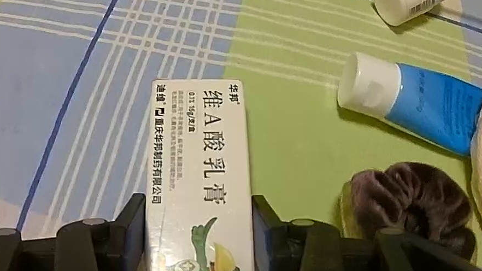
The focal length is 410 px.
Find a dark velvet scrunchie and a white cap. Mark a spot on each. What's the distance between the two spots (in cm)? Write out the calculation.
Dark velvet scrunchie: pixel (412, 198), depth: about 14.0 cm
White cap: pixel (370, 82), depth: about 17.3 cm
Gap in the image plane: about 4.7 cm
Depth gap = 17.3 - 14.0 = 3.3 cm
Straight-line distance = sqrt(gap in the image plane^2 + depth gap^2) = sqrt(4.7^2 + 3.3^2) = 5.7 cm
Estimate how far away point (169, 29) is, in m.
0.219
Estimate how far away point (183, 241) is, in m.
0.134
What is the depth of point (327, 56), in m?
0.211
